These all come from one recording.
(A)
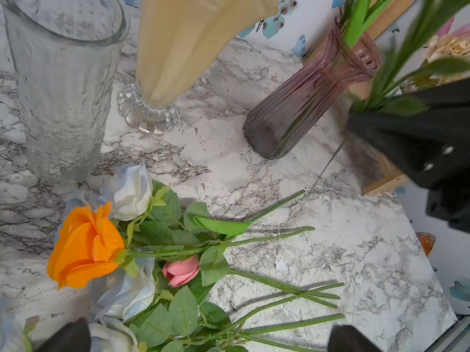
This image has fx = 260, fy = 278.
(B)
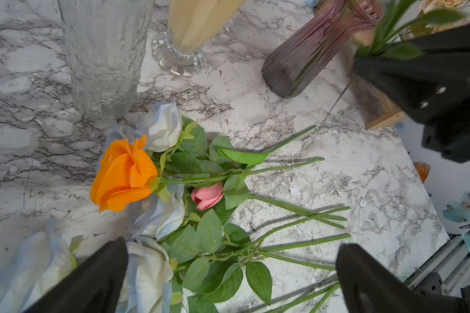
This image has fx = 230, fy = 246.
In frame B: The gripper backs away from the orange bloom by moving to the right.
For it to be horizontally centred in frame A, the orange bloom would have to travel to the right.
